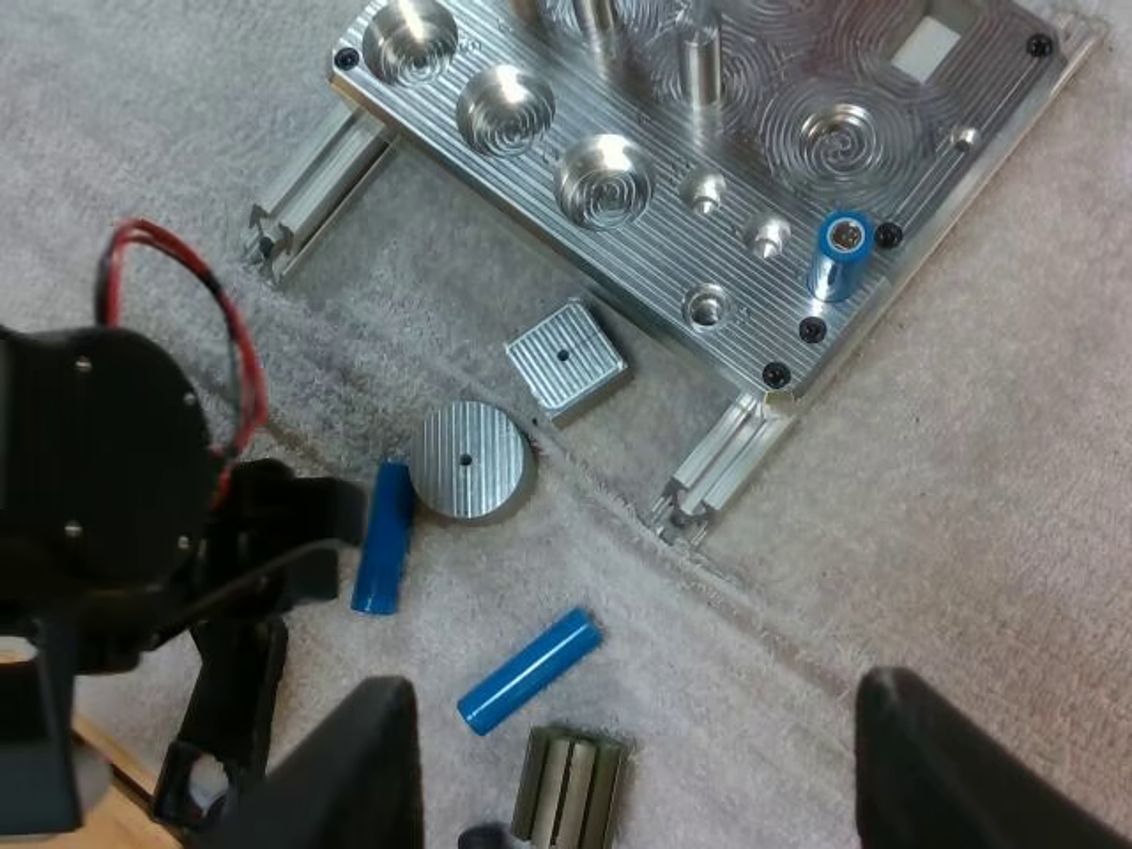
Prompt: The round metal disc — how wide is it in reality?
Response: 51 mm.

Prompt: How far is the blue cylinder at pixel (572, 637) from where the picture was taken?
Response: 439 mm.

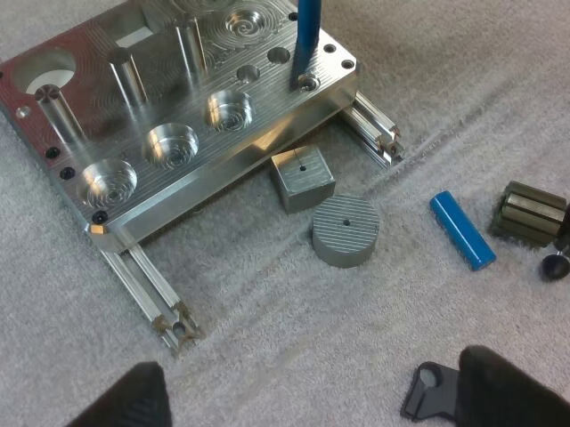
Prompt: The round grey disc — how wide is it in reality?
Response: 47 mm.

Prompt: How far is the grey square block from where the picture was taken?
Response: 414 mm.

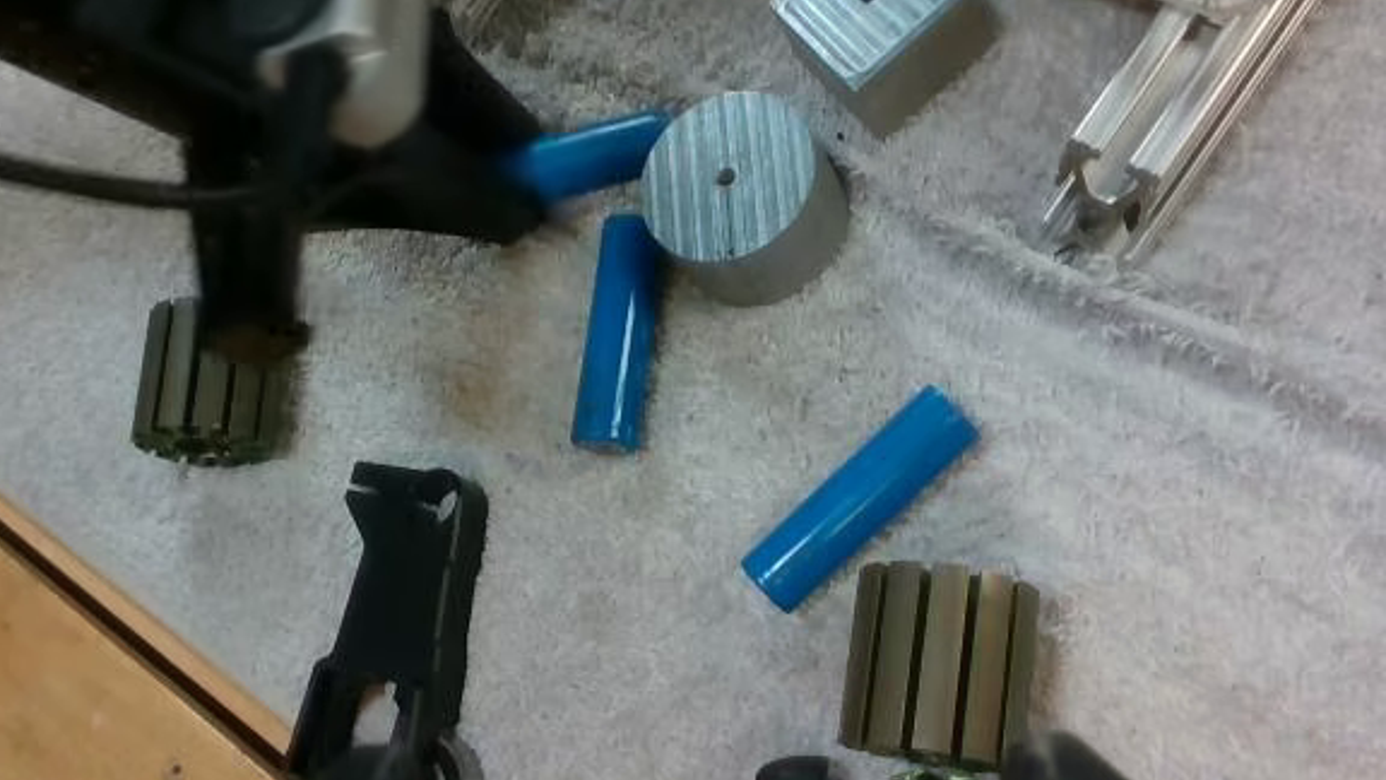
Prompt: The glossy bright blue cylinder at pixel (602, 155) — how wide is it in reality?
Response: 17 mm.

Prompt: How far is the glossy bright blue cylinder at pixel (602, 155) from where the picture was taken?
Response: 411 mm.

